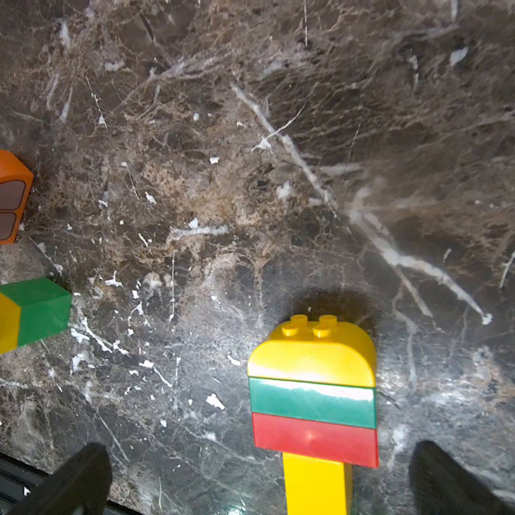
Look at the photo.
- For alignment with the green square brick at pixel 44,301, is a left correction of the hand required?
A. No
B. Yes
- B.
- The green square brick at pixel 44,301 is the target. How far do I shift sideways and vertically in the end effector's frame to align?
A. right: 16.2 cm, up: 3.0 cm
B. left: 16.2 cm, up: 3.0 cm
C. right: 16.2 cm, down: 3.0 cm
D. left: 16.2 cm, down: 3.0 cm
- D.
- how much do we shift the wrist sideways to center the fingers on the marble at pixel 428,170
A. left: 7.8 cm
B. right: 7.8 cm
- B.
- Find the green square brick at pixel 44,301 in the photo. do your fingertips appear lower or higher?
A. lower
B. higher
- A.
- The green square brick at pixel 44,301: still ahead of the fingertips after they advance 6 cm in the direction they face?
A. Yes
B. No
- A.
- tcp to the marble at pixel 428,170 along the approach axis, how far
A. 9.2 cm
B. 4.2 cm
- A.
